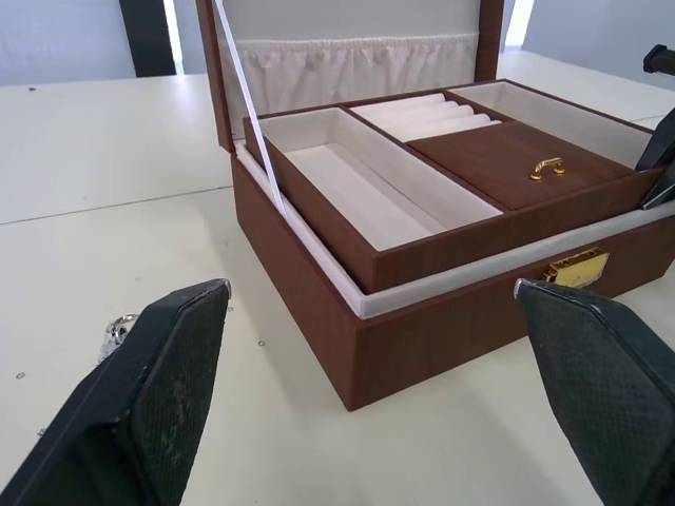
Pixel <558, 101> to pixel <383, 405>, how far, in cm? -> 23.4 centimetres
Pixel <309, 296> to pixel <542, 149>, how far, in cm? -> 16.1 centimetres
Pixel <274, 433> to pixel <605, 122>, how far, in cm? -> 25.7 centimetres
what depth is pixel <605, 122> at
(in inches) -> 10.0 inches
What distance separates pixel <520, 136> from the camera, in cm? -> 25.4 centimetres
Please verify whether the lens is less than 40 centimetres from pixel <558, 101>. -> Yes
